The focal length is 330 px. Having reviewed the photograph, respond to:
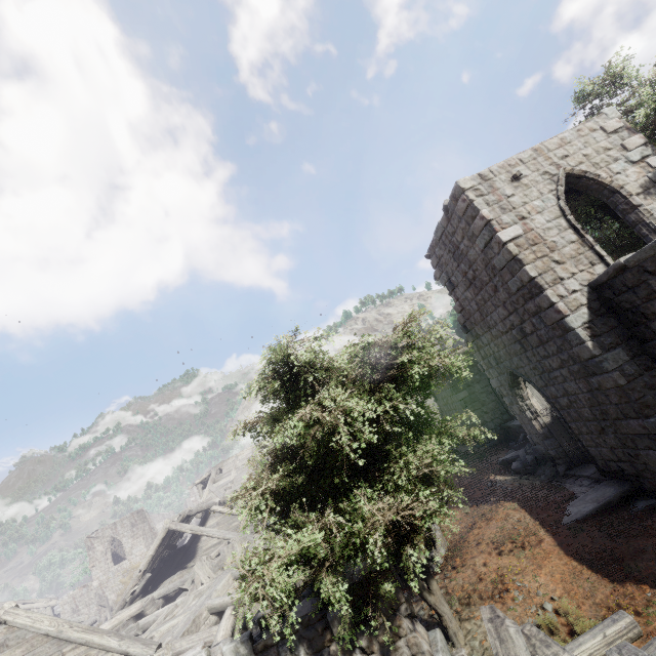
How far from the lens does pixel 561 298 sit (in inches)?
346

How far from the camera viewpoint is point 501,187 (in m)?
9.99

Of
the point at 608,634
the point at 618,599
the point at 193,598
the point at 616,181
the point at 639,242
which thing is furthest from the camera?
the point at 193,598

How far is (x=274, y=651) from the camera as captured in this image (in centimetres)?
596

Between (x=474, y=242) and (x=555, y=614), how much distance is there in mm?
9522

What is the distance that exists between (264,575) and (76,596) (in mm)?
48772

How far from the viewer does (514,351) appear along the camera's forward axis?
37.6 feet

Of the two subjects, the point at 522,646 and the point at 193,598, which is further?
the point at 193,598

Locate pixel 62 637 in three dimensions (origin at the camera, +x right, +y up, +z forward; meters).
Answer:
(-8.06, -9.36, 9.94)

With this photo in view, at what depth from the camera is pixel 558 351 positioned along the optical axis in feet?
31.0

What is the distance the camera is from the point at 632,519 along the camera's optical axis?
8.20 meters

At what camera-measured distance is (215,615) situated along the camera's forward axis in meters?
11.9

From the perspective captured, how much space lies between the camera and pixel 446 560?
9961mm

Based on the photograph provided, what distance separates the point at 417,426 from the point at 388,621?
143 inches

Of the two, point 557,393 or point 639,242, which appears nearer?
point 557,393

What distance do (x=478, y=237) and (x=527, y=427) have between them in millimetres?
7993

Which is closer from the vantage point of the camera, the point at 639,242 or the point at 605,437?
the point at 605,437

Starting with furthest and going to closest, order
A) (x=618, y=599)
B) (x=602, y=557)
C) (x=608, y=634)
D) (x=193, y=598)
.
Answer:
(x=193, y=598) → (x=602, y=557) → (x=618, y=599) → (x=608, y=634)

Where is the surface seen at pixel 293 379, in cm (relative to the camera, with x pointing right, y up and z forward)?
(-73, -110, 695)

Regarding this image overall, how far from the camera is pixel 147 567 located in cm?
1875

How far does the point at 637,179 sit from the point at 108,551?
51933 mm

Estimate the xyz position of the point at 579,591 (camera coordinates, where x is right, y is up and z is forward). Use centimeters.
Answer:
(538, -565, 702)

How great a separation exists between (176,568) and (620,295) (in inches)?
1128
